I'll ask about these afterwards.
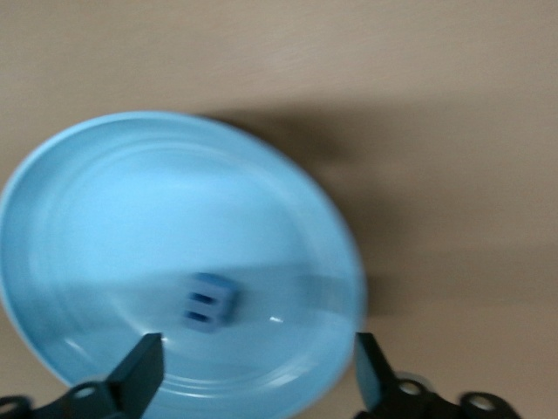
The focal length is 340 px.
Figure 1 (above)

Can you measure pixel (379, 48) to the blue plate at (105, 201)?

0.159 m.

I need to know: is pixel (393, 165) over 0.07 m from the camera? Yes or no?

Yes.

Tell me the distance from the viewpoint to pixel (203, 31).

0.156 m.

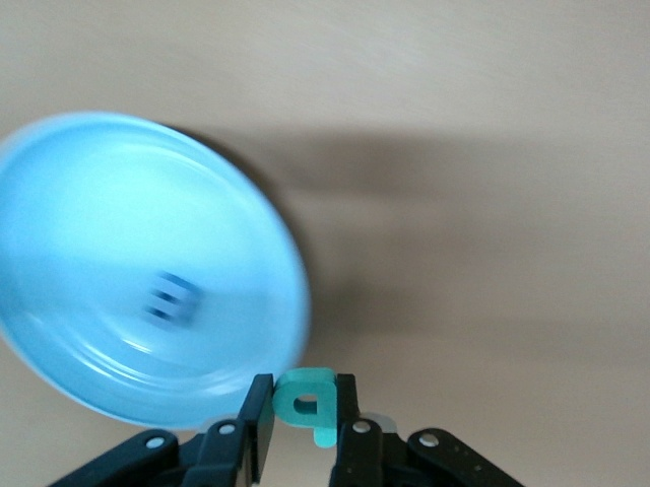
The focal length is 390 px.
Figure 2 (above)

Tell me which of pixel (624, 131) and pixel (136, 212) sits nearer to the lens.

Pixel (624, 131).

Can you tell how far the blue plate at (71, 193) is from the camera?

0.228 m.

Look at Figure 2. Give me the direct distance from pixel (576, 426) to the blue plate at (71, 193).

0.350 m.

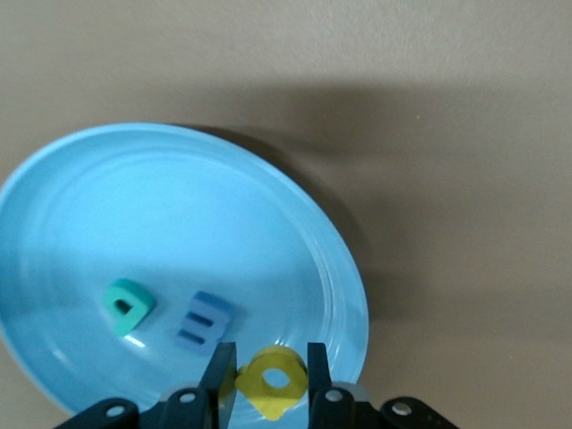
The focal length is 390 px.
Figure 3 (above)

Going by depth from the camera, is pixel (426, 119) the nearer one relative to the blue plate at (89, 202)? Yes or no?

Yes.

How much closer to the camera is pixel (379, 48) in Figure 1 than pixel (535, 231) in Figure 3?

0.029 m.

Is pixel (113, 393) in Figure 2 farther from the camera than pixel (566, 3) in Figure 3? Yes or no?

Yes.

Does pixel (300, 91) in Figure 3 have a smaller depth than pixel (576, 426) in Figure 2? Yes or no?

Yes.

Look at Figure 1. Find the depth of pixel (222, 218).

0.182 m.

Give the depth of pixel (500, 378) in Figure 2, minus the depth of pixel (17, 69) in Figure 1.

0.084 m.

